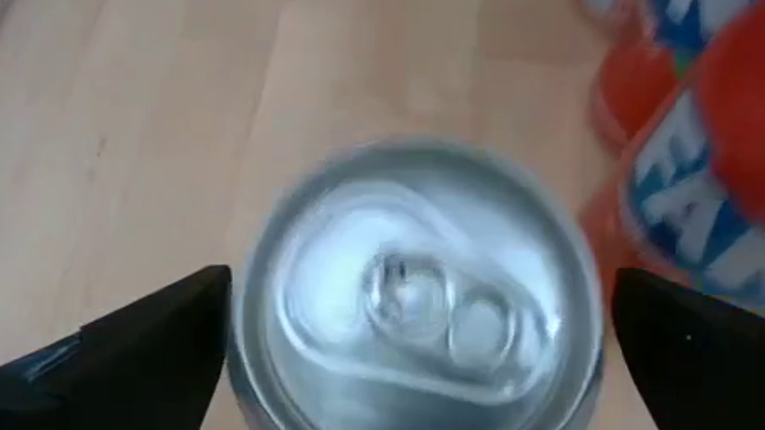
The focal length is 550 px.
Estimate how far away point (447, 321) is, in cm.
9.4
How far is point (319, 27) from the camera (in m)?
0.26
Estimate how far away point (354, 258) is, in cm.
9.8
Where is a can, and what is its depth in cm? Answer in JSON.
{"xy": [417, 331], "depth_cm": 9.4}
